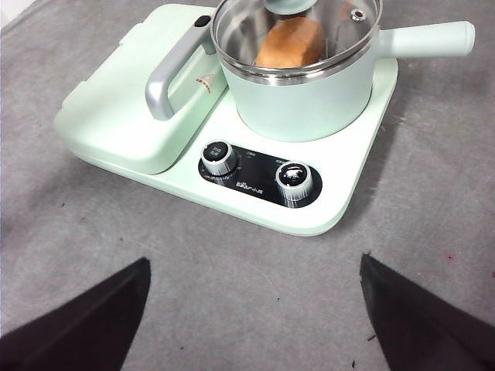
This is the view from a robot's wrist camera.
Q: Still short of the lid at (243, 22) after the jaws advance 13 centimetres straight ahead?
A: yes
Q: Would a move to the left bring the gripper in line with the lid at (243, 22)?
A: yes
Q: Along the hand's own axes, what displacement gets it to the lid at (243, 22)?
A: left 1.1 centimetres, up 9.6 centimetres, forward 27.7 centimetres
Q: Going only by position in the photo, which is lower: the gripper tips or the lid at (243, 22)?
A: the gripper tips
